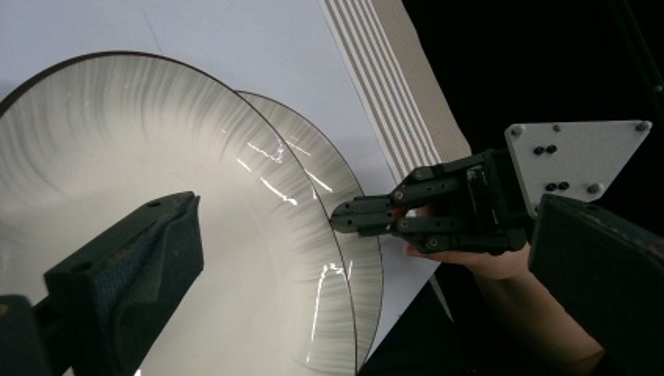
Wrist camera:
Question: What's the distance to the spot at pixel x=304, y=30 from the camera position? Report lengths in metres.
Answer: 0.352

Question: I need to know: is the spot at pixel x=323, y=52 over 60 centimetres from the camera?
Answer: No

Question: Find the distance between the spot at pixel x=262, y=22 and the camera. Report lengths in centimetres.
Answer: 30.6

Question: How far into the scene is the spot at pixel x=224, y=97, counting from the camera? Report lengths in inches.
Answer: 7.7

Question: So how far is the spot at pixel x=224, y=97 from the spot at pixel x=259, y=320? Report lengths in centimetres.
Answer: 13.3

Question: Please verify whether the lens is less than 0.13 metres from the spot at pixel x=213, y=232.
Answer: No

